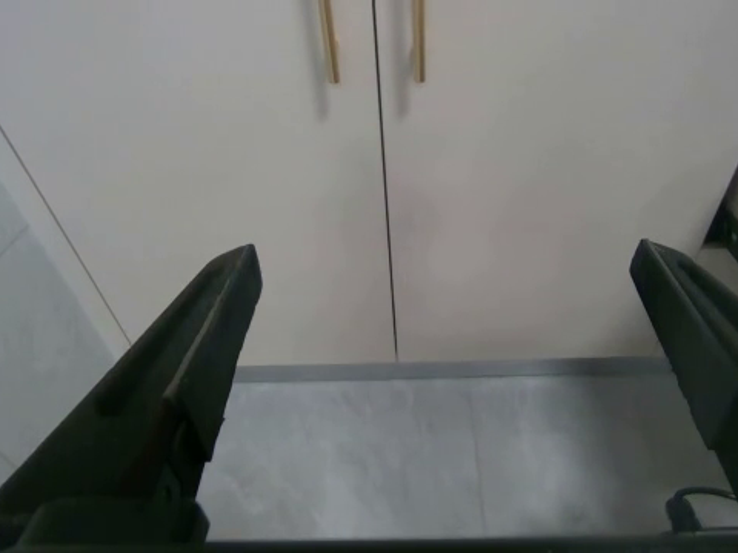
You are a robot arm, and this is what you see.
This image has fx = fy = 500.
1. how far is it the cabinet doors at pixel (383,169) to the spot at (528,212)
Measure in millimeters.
180 mm
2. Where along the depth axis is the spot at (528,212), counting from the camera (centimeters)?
58.9 cm
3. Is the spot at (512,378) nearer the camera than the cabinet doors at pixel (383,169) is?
No
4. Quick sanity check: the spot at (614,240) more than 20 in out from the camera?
Yes
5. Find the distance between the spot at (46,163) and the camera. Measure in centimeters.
56.2 cm
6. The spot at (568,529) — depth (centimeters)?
68.8 cm
